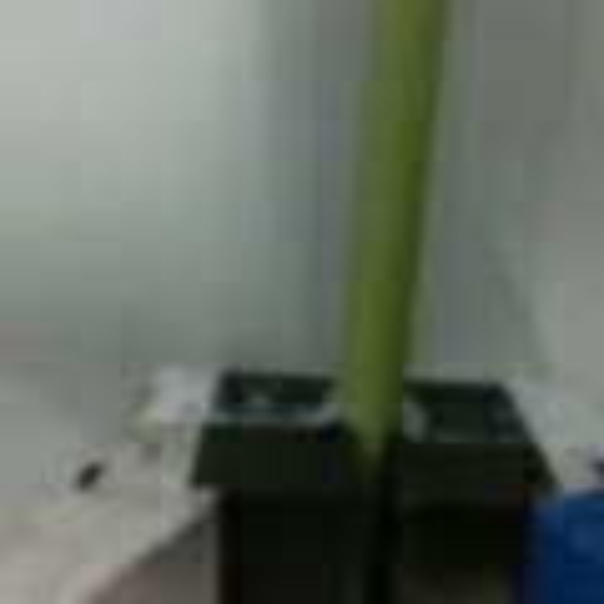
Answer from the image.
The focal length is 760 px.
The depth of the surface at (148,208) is 7.4cm.
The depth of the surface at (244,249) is 7.4cm.
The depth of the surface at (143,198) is 7.4cm.
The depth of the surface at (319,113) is 7.1cm.
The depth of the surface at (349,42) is 7.0cm.
